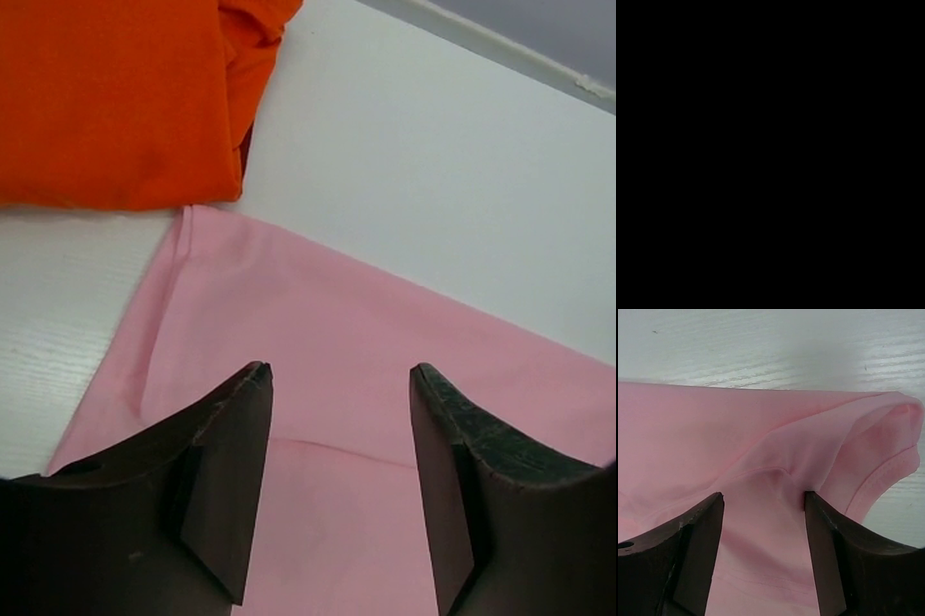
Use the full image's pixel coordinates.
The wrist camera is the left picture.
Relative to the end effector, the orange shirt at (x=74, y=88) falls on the left.
